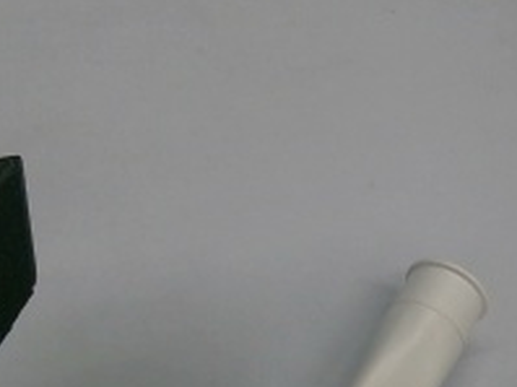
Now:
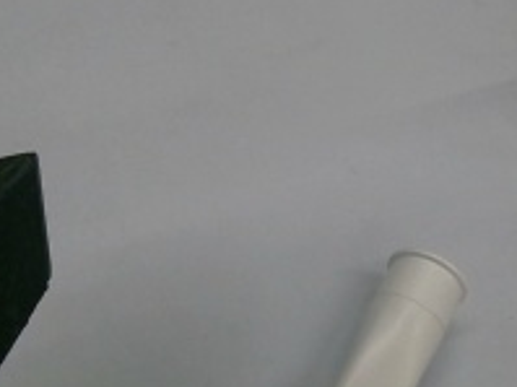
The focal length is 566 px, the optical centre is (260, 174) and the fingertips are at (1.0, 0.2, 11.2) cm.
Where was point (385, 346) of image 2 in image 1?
[404, 352]
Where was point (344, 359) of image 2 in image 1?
[359, 365]
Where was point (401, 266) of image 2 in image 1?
[421, 275]
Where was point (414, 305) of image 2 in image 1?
[435, 313]
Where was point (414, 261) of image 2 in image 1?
[435, 271]
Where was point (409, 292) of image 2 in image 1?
[429, 301]
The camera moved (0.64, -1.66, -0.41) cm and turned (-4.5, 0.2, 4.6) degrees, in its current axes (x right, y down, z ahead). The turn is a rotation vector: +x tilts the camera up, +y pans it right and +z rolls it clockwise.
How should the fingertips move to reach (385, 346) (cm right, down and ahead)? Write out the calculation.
Same point in image 1: (404, 352)
Lens distortion: small
Without the rotation = (404, 352) rotated by (4.5, -0.2, -4.6) degrees = (411, 292)
Disparity in y = 292 - 346 = -54 px
Pixels from centre = 292 - 174 = 118 px
Depth = (focal length × move down - pixels from centre × move ahead) / disparity = (566 × (-1.66) - 118 × (-0.41)) / (-54) = (-939.56 - (-48.38)) / (-54) = -891.18 / (-54) = 16.5 cm
Right of the camera = (x - centre x) × depth / focal length = (385 - 260) × 16.5 / 566 = 3.6 cm
Down from the camera = (y - centre y) × depth / focal length = (346 - 174) × 16.5 / 566 = 5.0 cm
Offset = (right, down, depth) - fingertips = (3.6, 5.0, 16.5) - (1.0, 0.2, 11.2) = (2.6, 4.8, 5.3) cm
Would the fingertips close on that exact spot? no
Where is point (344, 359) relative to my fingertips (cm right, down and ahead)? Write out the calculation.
Same point in image 1: (359, 365)
Lens distortion: small
Without the rotation = (359, 365) rotated by (4.5, -0.2, -4.6) degrees = (368, 308)
Disparity in y = 308 - 359 = -51 px
Pixels from centre = 308 - 174 = 134 px
Depth = (focal length × move down - pixels from centre × move ahead) / disparity = (566 × (-1.66) - 134 × (-0.41)) / (-51) = (-939.56 - (-54.94)) / (-51) = -884.62 / (-51) = 17.3 cm
Right of the camera = (x - centre x) × depth / focal length = (344 - 260) × 17.3 / 566 = 2.6 cm
Down from the camera = (y - centre y) × depth / focal length = (359 - 174) × 17.3 / 566 = 5.7 cm
Offset = (right, down, depth) - fingertips = (2.6, 5.7, 17.3) - (1.0, 0.2, 11.2) = (1.6, 5.5, 6.1) cm
Would the fingertips close on that exact spot? no
